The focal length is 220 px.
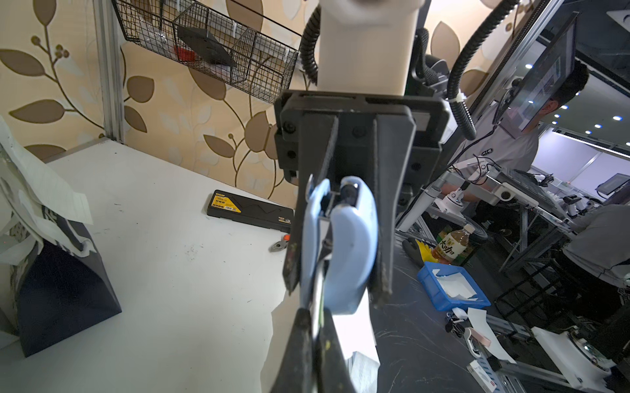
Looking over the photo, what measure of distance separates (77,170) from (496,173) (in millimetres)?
1173

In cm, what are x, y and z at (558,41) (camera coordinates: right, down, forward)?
(61.0, -36.1, 54.8)

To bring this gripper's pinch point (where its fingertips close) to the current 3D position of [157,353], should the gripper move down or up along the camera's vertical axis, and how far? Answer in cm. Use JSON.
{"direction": "down", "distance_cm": 18.0}

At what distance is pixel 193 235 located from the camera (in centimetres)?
53.2

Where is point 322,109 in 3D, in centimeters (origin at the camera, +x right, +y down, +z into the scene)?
(0.5, -4.8, 12.9)

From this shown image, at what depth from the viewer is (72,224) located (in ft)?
1.00

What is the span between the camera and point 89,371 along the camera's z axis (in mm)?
300

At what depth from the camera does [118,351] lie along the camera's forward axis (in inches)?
12.85

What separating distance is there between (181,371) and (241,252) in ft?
0.80

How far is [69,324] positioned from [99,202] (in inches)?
11.22

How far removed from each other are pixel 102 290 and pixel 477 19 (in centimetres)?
94.1

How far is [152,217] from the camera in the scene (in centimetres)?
52.5

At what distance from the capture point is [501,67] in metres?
0.60

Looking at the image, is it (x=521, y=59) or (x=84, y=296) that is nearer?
(x=84, y=296)

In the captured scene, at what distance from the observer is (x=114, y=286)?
387 millimetres

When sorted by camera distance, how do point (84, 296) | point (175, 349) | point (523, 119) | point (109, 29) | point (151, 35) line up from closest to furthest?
point (84, 296) < point (175, 349) < point (151, 35) < point (109, 29) < point (523, 119)

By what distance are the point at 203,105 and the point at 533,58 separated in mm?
965

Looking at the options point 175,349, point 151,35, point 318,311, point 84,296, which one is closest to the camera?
point 318,311

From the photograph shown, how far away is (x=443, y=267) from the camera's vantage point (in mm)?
746

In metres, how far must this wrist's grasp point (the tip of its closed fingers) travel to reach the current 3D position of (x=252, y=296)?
0.43

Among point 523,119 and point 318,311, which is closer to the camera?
point 318,311

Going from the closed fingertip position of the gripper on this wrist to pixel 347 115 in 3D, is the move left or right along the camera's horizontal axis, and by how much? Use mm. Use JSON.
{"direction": "right", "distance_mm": 19}

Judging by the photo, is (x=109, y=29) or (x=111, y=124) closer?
(x=109, y=29)

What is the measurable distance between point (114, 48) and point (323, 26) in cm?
79.7

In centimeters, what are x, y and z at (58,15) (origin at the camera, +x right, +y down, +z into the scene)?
(-56.8, -37.6, 48.8)

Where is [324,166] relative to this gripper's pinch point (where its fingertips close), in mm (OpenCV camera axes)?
(5, -64, 17)

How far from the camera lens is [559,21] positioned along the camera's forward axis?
0.57 metres
